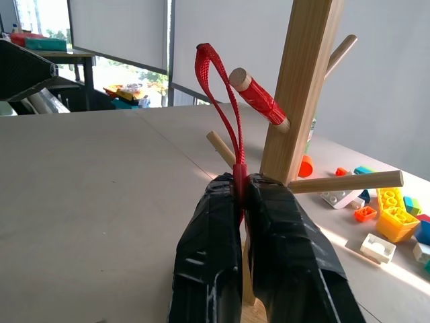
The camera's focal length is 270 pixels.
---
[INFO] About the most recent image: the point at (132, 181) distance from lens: 40 cm
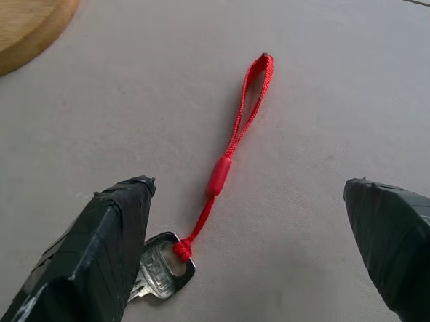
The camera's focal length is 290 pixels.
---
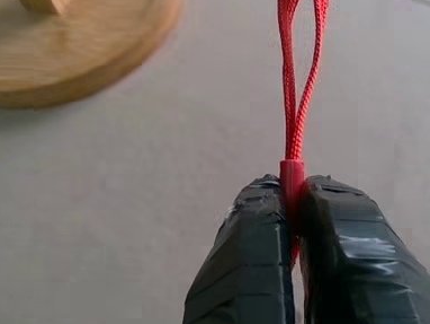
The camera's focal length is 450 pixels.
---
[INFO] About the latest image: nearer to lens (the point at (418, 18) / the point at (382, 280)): The point at (382, 280)
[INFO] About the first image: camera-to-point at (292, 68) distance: 15 cm
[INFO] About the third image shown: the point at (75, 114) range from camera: 21 cm
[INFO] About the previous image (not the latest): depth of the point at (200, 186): 13 cm
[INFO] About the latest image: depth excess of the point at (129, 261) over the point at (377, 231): 9 cm
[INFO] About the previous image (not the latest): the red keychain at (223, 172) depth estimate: 13 cm
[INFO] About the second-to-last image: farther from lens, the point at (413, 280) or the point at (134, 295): The point at (134, 295)
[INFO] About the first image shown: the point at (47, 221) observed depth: 31 cm
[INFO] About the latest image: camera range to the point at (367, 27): 21 cm
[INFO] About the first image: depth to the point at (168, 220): 33 cm
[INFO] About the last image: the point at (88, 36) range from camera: 22 cm
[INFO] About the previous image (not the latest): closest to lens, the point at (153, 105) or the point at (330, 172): The point at (330, 172)
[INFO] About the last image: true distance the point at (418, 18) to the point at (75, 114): 17 cm
